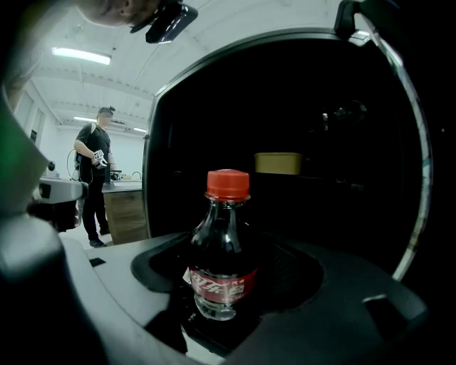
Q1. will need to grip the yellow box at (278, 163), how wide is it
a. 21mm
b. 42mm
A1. b. 42mm

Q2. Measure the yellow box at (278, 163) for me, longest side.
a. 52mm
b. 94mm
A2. b. 94mm

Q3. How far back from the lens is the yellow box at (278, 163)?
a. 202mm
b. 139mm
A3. a. 202mm

